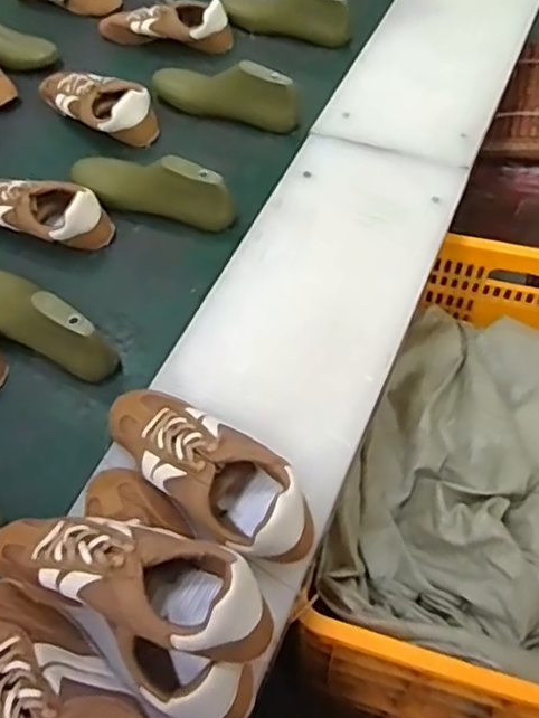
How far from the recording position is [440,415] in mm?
961

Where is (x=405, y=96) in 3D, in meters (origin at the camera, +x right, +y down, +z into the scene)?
(0.216, -0.416, 1.060)

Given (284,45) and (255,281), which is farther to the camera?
(284,45)

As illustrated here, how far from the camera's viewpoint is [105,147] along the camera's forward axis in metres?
1.088

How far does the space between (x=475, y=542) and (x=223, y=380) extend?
35.7 cm

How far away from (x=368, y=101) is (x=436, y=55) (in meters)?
0.180

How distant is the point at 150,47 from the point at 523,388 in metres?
0.896

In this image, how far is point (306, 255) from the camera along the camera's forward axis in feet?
2.936

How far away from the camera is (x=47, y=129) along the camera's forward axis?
1.108 metres

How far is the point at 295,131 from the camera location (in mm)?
1089

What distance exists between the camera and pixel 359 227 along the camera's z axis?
915 millimetres

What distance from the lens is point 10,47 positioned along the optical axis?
1.178 meters

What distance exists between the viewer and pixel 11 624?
1.968 ft

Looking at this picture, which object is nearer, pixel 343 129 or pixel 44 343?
pixel 44 343

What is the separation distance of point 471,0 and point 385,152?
0.462 m

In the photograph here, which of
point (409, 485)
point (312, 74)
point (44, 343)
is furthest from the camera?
point (312, 74)

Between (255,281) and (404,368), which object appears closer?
(255,281)

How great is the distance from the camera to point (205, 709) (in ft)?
1.776

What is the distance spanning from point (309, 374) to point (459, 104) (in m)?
0.542

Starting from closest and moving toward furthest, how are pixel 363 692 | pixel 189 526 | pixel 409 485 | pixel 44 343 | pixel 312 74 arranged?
pixel 189 526 < pixel 44 343 < pixel 409 485 < pixel 363 692 < pixel 312 74

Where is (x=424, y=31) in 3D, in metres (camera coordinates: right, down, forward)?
(0.273, -0.577, 1.172)

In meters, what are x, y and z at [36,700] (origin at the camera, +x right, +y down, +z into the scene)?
(-0.186, 0.271, 0.548)

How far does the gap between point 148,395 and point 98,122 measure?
547 millimetres
